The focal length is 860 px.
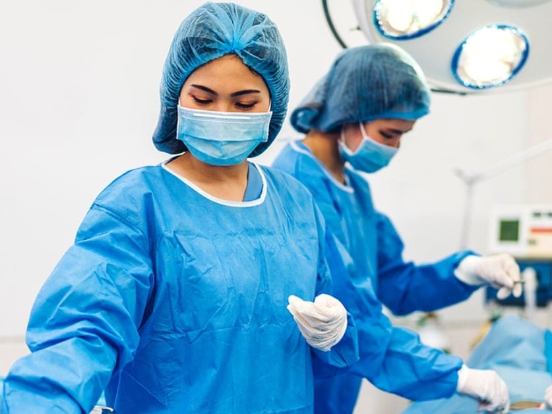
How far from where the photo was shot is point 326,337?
58.0 inches

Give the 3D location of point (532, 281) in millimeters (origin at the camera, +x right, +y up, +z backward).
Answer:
(941, -272, -3126)

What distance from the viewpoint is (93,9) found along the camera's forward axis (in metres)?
2.67

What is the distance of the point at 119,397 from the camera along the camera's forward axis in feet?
4.64

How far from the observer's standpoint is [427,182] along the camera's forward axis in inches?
155

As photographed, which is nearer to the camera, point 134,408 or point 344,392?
point 134,408

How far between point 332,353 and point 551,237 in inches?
79.9

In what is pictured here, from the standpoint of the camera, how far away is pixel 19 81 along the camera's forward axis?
2780mm

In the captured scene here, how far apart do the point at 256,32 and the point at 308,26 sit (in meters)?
1.19

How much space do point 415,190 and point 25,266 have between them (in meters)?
1.83

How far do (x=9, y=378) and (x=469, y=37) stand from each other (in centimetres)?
126

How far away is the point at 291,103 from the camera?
298 cm

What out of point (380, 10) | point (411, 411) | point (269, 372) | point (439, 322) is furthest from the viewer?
point (439, 322)

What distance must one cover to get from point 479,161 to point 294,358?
274 centimetres

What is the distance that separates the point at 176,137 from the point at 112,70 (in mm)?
1313

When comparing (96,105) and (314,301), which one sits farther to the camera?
(96,105)

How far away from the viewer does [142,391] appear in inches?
54.7

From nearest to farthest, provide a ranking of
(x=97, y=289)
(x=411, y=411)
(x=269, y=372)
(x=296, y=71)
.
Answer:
1. (x=97, y=289)
2. (x=269, y=372)
3. (x=411, y=411)
4. (x=296, y=71)

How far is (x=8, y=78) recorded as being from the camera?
2773mm

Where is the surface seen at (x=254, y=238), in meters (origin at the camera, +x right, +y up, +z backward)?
(-0.04, -0.05, -1.48)

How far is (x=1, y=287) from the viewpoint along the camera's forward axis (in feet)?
9.34

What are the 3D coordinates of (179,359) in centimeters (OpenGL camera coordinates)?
(-15, -24, -138)

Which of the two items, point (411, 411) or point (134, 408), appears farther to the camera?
point (411, 411)
